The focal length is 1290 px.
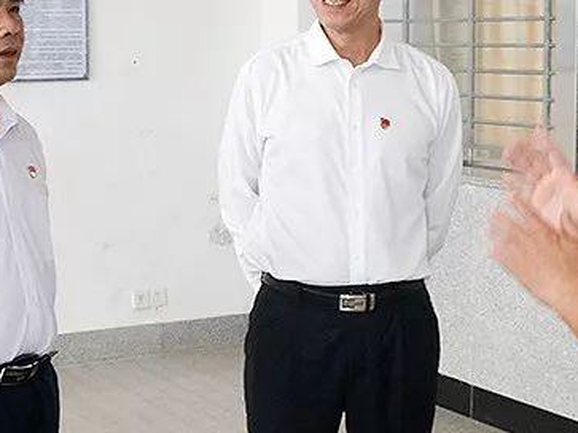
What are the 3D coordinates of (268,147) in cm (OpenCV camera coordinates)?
(-5, -17, 310)

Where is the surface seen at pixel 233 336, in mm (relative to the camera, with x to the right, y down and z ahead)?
(-296, 632, 6771)

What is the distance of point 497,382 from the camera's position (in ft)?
17.3

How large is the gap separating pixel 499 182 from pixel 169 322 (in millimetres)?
2057

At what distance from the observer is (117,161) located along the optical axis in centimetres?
636

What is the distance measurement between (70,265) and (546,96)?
2.41 m

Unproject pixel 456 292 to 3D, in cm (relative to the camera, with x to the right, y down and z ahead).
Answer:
(69, 32, 546)

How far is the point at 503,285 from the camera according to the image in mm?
5194

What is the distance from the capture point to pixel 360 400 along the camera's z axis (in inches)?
115

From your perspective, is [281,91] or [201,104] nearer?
[281,91]

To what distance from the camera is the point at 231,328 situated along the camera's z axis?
6763 mm

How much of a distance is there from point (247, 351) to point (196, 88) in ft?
11.9

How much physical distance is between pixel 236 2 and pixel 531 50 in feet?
5.44

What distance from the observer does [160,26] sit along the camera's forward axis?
6.44 meters

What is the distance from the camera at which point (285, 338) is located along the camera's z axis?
9.70 ft

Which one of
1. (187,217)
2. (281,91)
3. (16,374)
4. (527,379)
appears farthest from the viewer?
(187,217)

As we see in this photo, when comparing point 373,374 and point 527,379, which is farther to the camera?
point 527,379

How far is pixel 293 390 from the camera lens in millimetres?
2933

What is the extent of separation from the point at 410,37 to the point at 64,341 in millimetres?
2215

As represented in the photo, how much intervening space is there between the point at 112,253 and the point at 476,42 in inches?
80.6

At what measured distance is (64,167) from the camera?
6232 millimetres

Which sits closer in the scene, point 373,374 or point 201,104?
point 373,374

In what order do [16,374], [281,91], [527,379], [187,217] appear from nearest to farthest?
[16,374] → [281,91] → [527,379] → [187,217]
